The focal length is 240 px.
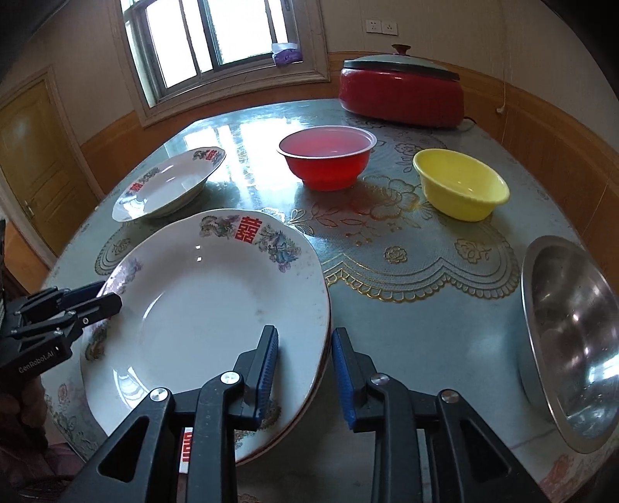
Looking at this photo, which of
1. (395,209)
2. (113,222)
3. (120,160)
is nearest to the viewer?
(395,209)

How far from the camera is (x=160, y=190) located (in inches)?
13.06

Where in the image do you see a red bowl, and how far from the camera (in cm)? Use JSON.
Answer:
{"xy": [329, 158], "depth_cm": 21.0}

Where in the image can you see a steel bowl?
[572, 320]

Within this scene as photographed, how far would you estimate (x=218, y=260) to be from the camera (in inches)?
7.46

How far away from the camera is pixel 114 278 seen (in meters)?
0.166

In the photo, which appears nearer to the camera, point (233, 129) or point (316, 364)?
point (316, 364)

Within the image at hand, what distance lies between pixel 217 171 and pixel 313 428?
37.9 cm

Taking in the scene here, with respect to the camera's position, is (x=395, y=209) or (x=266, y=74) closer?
(x=395, y=209)

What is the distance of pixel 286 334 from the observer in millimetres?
130

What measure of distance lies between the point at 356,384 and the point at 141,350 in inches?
6.55

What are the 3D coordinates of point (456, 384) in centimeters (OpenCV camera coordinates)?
(10.2, 7.6, 12.2)

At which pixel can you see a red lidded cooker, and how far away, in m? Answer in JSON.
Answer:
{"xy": [402, 93], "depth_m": 0.359}

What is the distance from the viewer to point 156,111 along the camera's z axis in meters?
1.195

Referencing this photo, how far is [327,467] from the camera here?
10.4cm

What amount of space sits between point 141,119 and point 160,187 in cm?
165.3

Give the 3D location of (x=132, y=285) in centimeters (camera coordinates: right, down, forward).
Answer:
(-15.4, 1.4, 17.2)

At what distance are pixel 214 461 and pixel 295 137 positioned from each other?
12.56 inches

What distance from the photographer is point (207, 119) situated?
2.293 feet

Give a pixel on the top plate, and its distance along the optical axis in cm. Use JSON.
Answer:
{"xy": [201, 301], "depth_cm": 17.3}

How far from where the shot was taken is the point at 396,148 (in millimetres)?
340

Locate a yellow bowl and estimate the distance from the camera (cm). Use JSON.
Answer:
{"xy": [460, 185], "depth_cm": 24.1}
